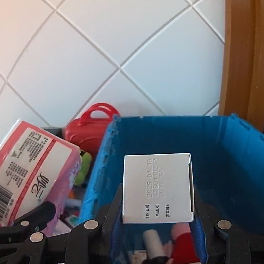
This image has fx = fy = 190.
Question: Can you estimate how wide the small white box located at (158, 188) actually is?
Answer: approx. 3.4 cm

